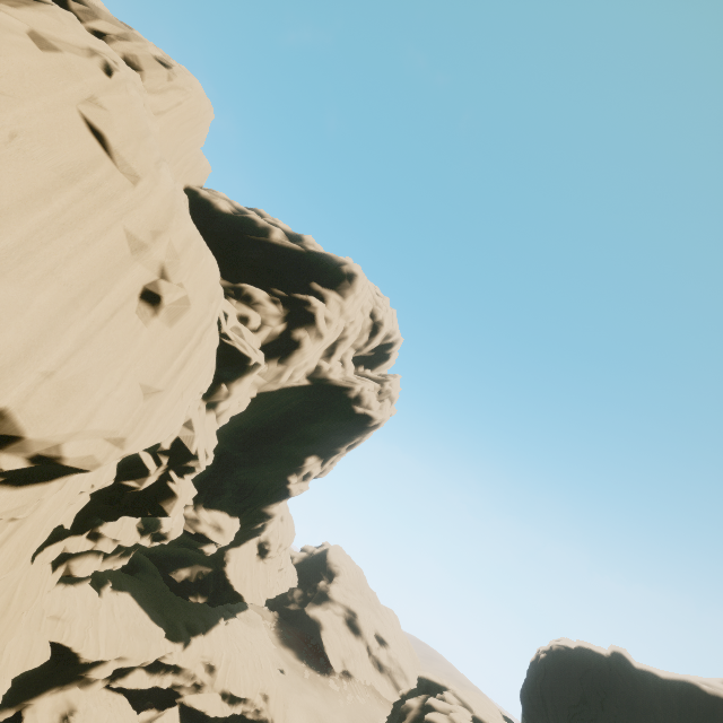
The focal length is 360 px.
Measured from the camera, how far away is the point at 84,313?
29.8ft

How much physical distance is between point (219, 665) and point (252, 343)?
126 ft

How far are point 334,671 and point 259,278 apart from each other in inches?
3319

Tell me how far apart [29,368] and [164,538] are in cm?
2651

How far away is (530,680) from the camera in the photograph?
1863 inches

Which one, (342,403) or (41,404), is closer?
(41,404)

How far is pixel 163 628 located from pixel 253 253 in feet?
119

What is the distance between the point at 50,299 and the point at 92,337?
1180mm

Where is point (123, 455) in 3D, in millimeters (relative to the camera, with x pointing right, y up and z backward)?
(-7143, -2834, -10859)

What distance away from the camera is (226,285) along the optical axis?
2458 cm

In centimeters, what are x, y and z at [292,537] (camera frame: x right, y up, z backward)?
(-987, -2495, -5134)

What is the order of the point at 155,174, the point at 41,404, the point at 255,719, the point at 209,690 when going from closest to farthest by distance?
the point at 41,404
the point at 155,174
the point at 209,690
the point at 255,719

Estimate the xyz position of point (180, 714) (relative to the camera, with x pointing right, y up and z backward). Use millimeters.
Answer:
(-17053, -33203, -34000)

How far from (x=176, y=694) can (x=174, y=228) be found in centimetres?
4539

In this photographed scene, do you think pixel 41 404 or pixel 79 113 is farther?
pixel 79 113

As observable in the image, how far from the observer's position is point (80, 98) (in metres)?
9.21

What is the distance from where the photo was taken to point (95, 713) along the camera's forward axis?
82.7 feet

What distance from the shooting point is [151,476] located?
59.5 feet

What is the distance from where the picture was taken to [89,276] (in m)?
9.33

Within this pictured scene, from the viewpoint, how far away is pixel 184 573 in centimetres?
3834

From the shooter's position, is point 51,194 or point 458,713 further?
point 458,713

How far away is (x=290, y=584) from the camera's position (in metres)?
58.7

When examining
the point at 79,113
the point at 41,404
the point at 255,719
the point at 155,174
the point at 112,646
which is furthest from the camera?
the point at 255,719
